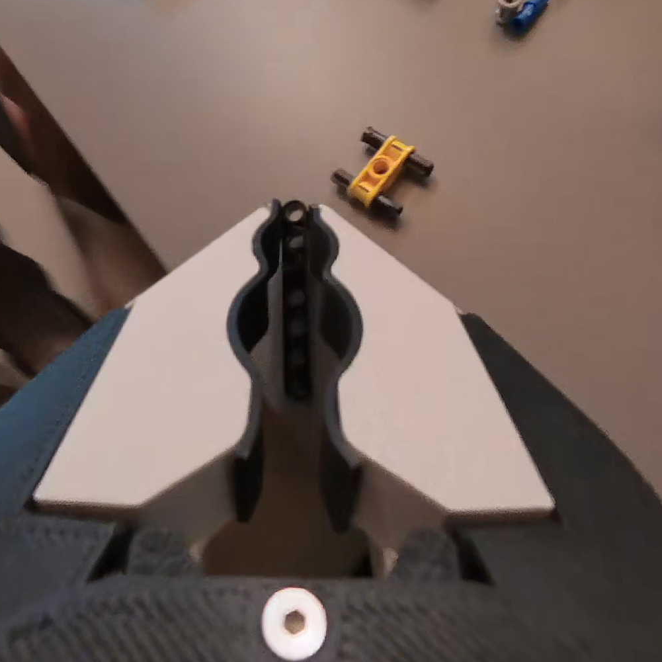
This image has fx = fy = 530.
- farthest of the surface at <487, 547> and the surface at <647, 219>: The surface at <647, 219>.
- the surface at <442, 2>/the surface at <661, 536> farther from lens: The surface at <442, 2>.
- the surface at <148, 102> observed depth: 179 millimeters.
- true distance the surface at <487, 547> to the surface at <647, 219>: 116 millimeters.
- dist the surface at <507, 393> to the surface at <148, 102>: 162 millimeters.
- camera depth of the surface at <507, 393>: 83 millimeters.
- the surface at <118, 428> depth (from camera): 74 millimeters.
